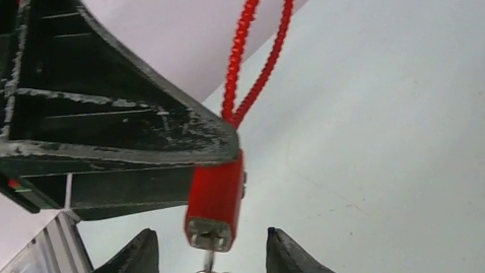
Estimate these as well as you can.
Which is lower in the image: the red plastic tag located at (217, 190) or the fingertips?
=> In the image, the fingertips appear lower than the red plastic tag located at (217, 190).
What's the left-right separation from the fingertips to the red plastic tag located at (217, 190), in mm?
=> The lateral move that lines the hand up with the red plastic tag located at (217, 190) is 2 mm to the right.
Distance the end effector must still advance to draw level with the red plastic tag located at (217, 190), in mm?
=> Projected onto the approach axis, the distance from the fingertips to the red plastic tag located at (217, 190) comes to 14 mm.
